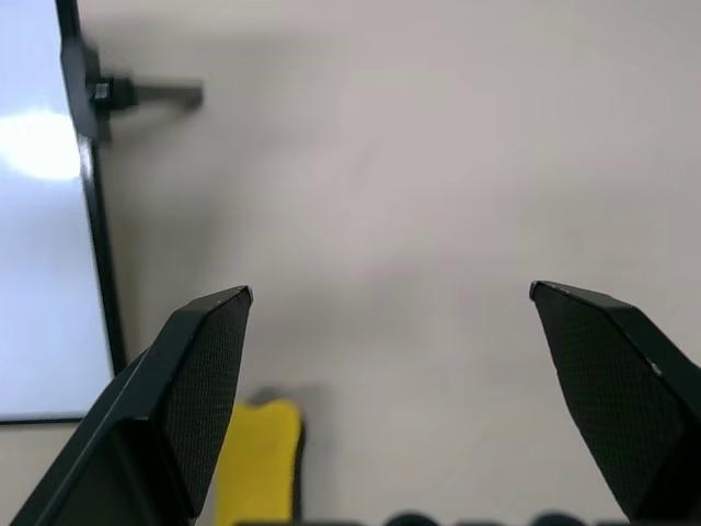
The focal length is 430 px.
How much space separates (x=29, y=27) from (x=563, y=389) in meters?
0.195

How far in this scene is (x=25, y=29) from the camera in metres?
0.145

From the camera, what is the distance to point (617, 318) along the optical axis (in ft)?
0.243

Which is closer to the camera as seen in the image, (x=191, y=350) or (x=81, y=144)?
(x=191, y=350)

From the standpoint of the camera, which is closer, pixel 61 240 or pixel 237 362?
pixel 237 362

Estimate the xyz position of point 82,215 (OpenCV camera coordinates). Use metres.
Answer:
(-0.096, -0.017, 0.158)

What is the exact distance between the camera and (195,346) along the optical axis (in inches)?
2.73

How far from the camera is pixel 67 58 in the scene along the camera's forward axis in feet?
0.475

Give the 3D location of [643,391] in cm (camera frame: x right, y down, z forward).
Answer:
(4.6, 2.0, 6.6)

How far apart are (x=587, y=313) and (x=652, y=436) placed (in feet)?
0.075

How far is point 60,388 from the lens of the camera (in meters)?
0.171

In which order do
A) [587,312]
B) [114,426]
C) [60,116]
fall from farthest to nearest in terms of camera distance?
[60,116] > [587,312] > [114,426]

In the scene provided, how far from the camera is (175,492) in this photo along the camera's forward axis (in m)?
0.064

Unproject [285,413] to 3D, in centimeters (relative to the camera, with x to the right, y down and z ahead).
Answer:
(-2.4, 6.0, 17.2)

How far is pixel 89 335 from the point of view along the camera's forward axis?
0.546 ft

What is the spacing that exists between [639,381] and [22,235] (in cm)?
19.1

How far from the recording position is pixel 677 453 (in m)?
0.060

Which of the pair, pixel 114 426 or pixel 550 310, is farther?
pixel 550 310

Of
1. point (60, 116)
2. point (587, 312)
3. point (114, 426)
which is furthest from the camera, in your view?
point (60, 116)

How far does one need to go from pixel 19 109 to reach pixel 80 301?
72 mm

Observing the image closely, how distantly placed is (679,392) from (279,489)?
5.81 inches

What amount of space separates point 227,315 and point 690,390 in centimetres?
7.7

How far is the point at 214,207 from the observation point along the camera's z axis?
18.1 cm
